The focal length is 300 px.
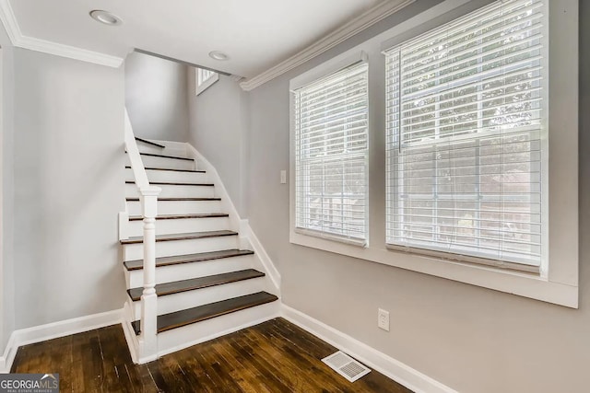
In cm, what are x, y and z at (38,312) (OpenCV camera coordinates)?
(-194, 88, 229)

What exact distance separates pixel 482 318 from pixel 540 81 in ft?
3.58

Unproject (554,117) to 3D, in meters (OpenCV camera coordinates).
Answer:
(1.04, -0.32, 1.22)

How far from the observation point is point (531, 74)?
1.28 meters

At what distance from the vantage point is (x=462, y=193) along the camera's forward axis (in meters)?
1.51

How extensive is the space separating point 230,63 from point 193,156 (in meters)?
2.02

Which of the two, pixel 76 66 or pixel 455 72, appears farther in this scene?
pixel 76 66

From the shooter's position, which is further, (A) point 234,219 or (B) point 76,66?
(A) point 234,219

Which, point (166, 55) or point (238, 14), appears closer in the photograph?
point (238, 14)

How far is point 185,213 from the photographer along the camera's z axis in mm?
3293

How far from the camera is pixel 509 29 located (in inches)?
52.7

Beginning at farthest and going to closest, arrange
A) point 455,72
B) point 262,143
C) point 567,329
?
point 262,143 → point 455,72 → point 567,329

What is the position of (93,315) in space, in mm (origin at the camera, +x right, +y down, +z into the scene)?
(-1646, 972, 2482)

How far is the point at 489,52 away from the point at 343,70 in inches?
36.7

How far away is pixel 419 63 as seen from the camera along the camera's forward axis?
65.9 inches

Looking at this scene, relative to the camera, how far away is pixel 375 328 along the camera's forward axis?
1955 millimetres

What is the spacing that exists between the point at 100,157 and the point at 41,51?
0.87m

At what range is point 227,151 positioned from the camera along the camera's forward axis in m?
3.42

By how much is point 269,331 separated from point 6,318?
1756 millimetres

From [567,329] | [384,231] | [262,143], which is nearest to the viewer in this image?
[567,329]

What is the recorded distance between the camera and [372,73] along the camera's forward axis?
1926 millimetres

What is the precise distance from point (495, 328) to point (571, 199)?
0.66m

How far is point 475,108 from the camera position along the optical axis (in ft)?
4.77
